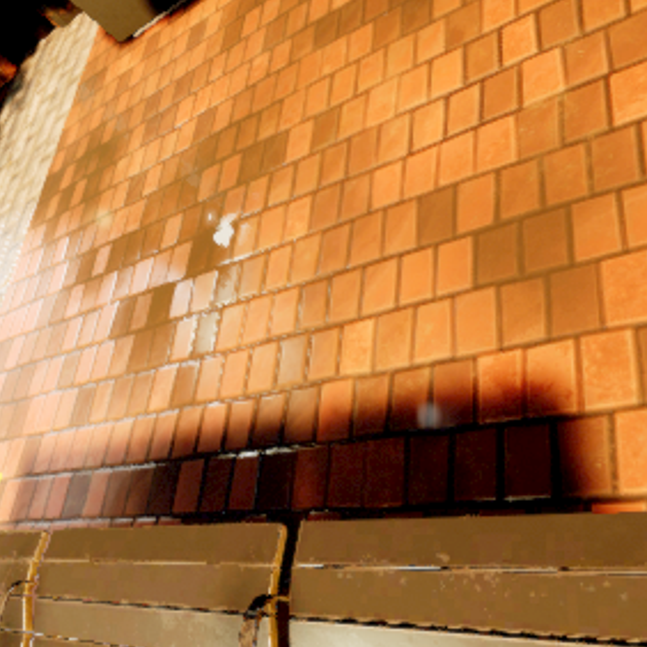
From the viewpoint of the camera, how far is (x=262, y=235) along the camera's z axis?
2.80 meters

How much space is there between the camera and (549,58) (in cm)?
230

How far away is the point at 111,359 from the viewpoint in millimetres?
3083

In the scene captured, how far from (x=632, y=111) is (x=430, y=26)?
38.1 inches

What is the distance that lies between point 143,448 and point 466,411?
1295 millimetres

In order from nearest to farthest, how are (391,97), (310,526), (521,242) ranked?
(310,526), (521,242), (391,97)

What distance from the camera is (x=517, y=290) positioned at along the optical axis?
201 cm

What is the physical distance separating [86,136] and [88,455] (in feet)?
7.53

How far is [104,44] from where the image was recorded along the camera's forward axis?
4.84 metres

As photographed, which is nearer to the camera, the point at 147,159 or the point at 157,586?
the point at 157,586

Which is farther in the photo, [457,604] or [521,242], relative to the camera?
[521,242]

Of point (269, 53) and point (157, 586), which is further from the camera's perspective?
point (269, 53)

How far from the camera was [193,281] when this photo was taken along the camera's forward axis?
296cm

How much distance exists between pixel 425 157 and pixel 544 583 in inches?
64.9

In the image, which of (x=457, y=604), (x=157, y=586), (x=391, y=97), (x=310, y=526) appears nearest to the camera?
(x=457, y=604)

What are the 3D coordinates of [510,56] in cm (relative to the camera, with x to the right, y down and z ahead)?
(58, -86, 240)

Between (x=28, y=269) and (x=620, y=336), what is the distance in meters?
3.27

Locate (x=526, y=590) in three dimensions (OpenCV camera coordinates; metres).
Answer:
(0.27, 0.37, 1.07)

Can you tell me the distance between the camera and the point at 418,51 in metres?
2.70

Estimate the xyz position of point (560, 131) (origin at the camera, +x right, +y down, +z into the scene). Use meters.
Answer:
(0.66, -0.55, 2.16)

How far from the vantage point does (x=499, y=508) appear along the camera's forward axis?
5.85 ft

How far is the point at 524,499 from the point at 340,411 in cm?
61

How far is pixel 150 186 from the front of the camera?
3.53m
